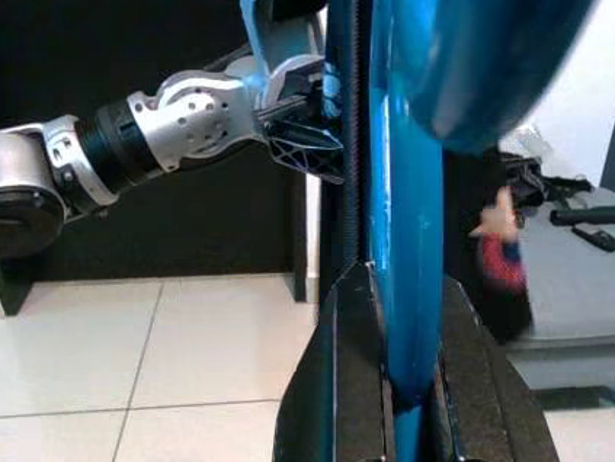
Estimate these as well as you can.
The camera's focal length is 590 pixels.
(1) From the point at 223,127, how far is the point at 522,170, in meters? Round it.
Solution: Close to 1.01m.
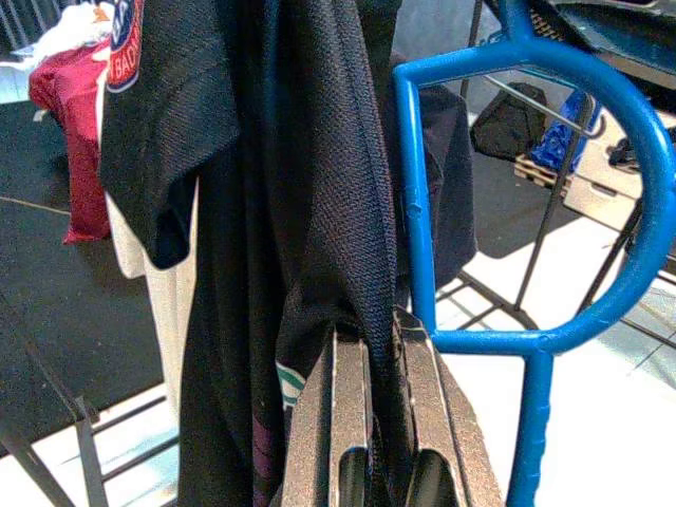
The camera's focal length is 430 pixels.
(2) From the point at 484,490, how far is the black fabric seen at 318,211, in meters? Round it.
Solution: Close to 0.06m.
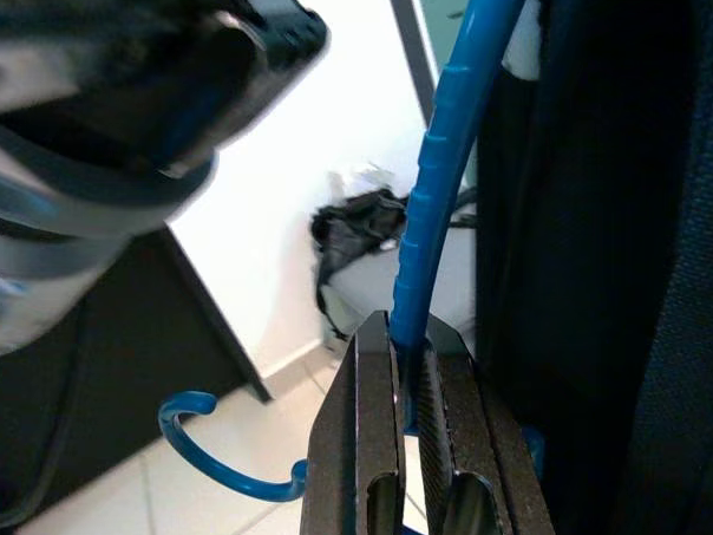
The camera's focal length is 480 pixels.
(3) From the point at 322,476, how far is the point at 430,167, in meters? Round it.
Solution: Close to 0.05m.
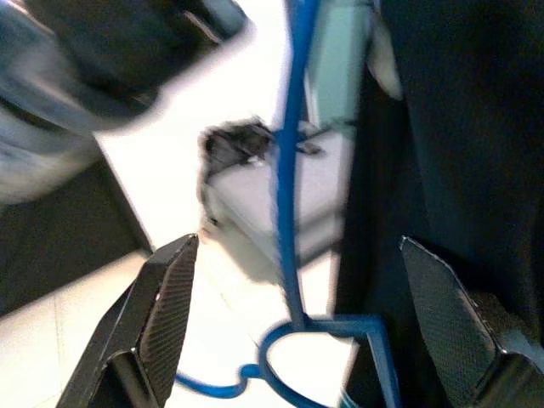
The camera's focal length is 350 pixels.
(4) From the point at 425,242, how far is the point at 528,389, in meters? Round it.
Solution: Close to 0.04m.
